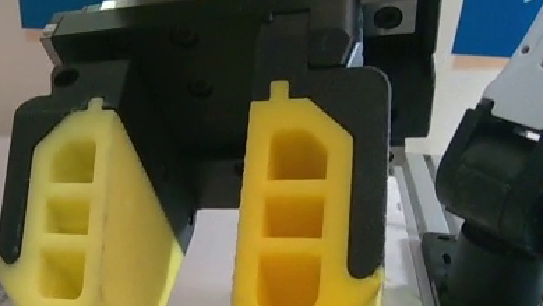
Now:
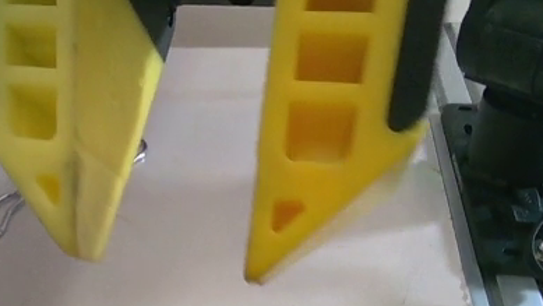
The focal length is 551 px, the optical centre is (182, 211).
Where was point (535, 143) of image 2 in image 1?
[509, 279]
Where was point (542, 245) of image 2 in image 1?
out of view
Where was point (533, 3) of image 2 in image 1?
[507, 153]
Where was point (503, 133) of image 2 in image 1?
[479, 267]
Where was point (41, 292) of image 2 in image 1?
out of view
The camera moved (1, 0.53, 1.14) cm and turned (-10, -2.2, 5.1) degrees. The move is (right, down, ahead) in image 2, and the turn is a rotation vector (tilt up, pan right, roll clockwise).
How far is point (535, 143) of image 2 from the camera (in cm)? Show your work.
Same point in image 1: (509, 279)
Lens distortion: small
With the camera's turn undone = (509, 279) rotated by (10, 2.2, -5.1) degrees = (538, 152)
Shift in y = 152 - 143 = 9 px, too small to triangulate
Depth by eye ~ 34.5 cm
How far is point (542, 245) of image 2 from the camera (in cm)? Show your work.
Same point in image 1: out of view, so can't triangulate
Depth by eye ~ 32.9 cm
